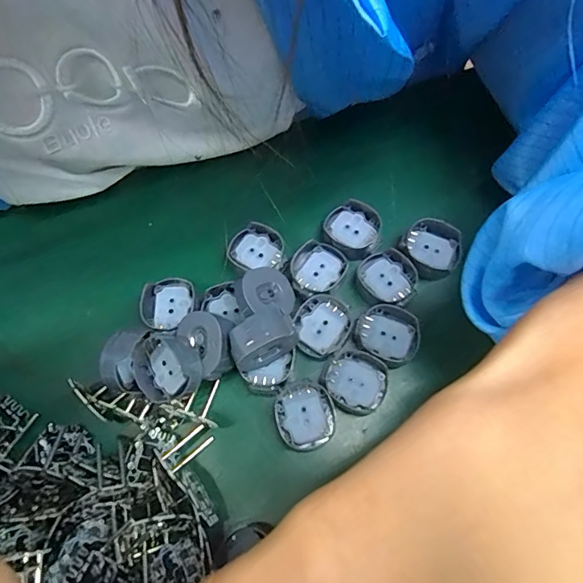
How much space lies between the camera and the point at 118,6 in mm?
136

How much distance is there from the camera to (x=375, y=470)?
0.089 meters

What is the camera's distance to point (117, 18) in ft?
0.464

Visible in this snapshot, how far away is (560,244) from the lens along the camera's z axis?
0.113 m

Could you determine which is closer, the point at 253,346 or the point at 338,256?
the point at 253,346

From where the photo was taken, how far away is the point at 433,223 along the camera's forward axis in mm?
220

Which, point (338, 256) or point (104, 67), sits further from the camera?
point (338, 256)

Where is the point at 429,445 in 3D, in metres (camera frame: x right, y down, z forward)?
(0.027, 0.030, 0.088)

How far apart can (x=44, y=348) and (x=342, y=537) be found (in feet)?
0.602

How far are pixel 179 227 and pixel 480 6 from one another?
0.171 meters

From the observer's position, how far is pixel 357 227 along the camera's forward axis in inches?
8.85

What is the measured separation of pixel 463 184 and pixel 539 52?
0.073 meters

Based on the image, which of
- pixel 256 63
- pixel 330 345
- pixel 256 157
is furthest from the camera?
pixel 256 157

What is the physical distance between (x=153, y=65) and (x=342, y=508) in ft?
0.524

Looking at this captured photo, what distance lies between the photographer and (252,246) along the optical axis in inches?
8.81

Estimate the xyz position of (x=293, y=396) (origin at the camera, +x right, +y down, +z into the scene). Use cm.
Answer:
(0.1, 4.6, 19.7)

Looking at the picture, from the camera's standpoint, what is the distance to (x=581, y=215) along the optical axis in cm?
10.9

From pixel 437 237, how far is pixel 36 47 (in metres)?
0.182

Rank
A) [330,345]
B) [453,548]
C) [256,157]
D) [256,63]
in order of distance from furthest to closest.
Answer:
[256,157] → [330,345] → [256,63] → [453,548]

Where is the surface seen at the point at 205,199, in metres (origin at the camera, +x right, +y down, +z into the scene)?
(-0.047, -0.051, 0.256)

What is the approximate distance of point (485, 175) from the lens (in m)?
0.234

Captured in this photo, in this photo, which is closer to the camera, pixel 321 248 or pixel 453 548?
pixel 453 548
